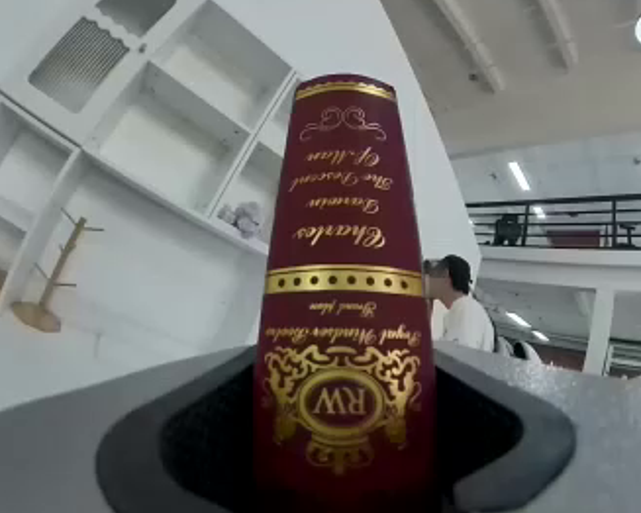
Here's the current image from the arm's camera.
* **the spot at (173, 302) distance to camera:** 103.2 cm
* **the spot at (551, 214) depth:** 374.1 cm
* **the book at (342, 275) or the shelf at (124, 128) in front:** The book
* **the spot at (189, 110) range from camera:** 88.7 cm
* **the spot at (400, 284) distance from lens:** 9.4 cm
* **distance camera to the spot at (481, 357):** 9.3 cm
* **range the spot at (173, 302) to the shelf at (124, 128):** 63.9 cm
